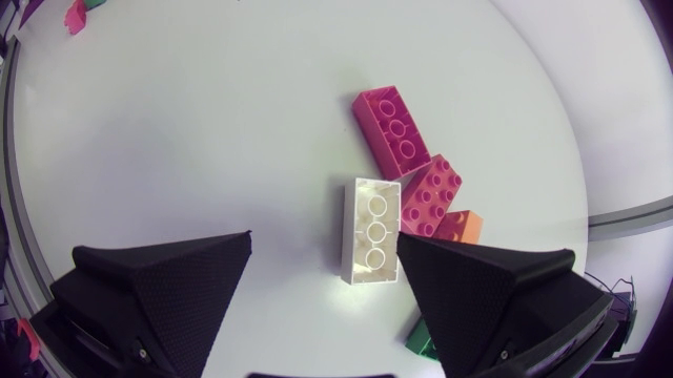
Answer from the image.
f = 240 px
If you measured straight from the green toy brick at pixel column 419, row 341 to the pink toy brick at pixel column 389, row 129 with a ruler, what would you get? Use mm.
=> 155 millimeters
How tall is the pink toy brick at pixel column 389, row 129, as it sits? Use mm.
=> 23 millimeters
